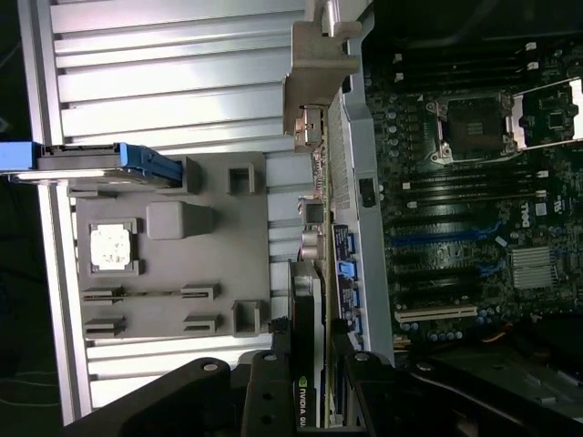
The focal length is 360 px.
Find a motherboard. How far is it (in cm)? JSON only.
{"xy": [478, 127], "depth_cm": 38.9}
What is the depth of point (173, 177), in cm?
34.9
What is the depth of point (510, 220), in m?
0.393
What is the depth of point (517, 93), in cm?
38.8
